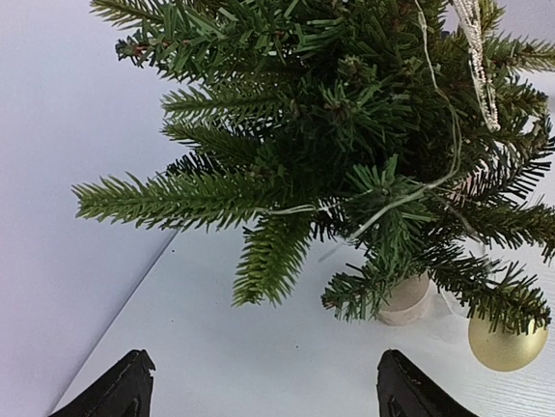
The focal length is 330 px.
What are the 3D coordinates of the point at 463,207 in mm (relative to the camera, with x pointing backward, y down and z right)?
(-186, 0, 118)

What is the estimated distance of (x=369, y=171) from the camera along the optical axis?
0.11 m

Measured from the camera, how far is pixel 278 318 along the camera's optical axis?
1.334ft

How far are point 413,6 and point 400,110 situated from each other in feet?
0.13

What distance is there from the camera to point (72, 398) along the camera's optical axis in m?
0.42

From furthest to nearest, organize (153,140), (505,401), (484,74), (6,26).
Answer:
(153,140), (6,26), (505,401), (484,74)

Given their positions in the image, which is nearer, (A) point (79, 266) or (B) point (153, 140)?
(A) point (79, 266)

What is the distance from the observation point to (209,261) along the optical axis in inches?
20.32

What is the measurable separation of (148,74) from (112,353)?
47.8cm

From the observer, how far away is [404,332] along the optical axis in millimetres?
334

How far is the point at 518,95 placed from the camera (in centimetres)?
11.4

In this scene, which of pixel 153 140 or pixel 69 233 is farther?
pixel 153 140

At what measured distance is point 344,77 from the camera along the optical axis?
0.10 meters

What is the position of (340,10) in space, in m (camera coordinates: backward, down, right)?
(-0.109, -0.076, 0.025)

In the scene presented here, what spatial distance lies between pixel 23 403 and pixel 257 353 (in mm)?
447

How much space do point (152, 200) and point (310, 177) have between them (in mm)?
64

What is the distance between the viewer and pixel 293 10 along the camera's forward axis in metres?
0.12

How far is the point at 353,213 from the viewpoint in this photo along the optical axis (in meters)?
0.13

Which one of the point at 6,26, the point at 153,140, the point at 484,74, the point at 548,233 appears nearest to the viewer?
the point at 484,74

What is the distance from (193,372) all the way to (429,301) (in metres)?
0.31

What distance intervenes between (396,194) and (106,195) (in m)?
0.11

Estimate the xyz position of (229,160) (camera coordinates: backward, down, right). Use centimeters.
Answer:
(-16.3, -2.4, -2.4)

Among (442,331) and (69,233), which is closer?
(442,331)
